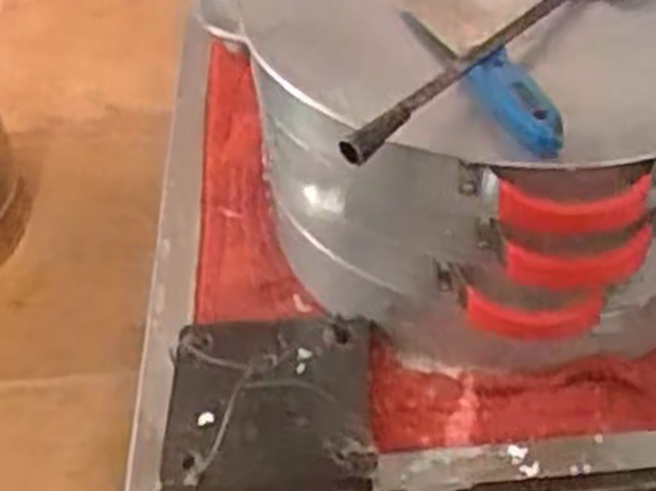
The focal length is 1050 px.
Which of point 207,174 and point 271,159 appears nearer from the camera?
point 271,159

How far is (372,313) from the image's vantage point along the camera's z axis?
0.86 meters

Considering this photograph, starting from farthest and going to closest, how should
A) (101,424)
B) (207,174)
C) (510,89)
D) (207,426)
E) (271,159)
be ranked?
(101,424) > (207,174) > (271,159) > (207,426) > (510,89)

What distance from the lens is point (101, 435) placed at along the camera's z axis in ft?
5.67

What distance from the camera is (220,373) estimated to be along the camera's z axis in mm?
812

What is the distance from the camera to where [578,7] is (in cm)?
81.0

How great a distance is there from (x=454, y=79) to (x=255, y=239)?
0.996 ft

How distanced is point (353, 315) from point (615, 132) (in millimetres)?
280

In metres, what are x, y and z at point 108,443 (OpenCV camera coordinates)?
(-0.341, 0.311, 1.715)

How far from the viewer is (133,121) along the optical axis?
217.7 centimetres

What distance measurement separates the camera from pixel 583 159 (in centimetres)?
68.8

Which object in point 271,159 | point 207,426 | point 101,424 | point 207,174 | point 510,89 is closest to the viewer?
point 510,89

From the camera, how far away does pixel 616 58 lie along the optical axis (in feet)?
2.50

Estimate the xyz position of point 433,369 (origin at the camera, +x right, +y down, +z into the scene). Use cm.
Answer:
(8.6, 10.1, 85.1)

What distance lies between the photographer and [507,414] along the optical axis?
2.678 ft

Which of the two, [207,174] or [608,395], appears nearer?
[608,395]

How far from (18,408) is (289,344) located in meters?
1.07

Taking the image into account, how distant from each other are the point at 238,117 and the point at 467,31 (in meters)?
0.33

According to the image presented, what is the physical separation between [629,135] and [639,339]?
0.673ft

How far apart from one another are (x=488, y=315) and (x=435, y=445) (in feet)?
0.40

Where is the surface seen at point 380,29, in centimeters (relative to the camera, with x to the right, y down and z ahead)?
(4.2, -17.0, 82.9)

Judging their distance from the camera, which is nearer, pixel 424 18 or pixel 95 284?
pixel 424 18

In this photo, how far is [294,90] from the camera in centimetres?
75.9
